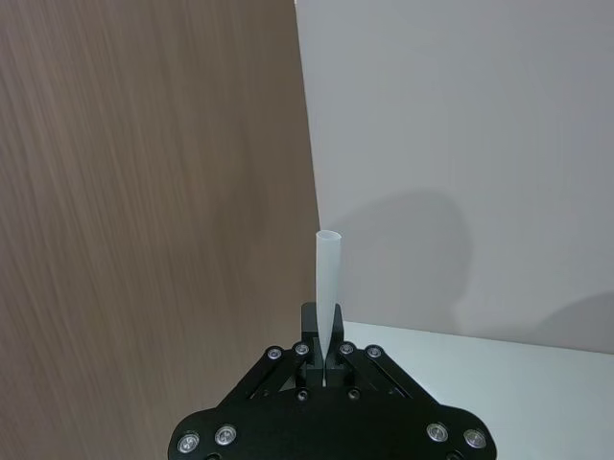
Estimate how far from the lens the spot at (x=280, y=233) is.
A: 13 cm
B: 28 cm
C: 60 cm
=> C
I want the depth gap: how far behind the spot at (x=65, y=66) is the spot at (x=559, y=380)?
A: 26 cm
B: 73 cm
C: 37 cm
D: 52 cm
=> A
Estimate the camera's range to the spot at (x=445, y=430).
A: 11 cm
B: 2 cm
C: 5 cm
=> A
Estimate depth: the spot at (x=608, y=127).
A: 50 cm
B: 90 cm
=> A
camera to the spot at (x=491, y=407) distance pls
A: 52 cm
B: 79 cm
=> A
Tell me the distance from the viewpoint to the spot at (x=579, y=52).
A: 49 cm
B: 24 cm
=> A
